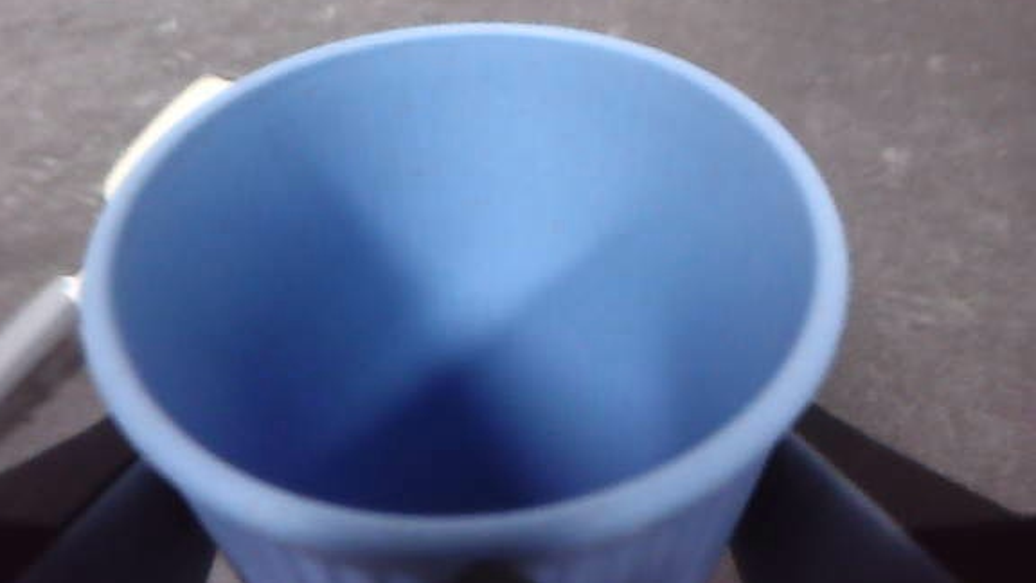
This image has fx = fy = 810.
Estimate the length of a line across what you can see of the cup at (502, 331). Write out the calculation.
Actual span: about 6.8 cm
Endpoints: (81, 331), (842, 331)
Apparent span = 842 - 81 = 761 px
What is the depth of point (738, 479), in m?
0.07
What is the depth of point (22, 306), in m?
0.35
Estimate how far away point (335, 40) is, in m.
0.49
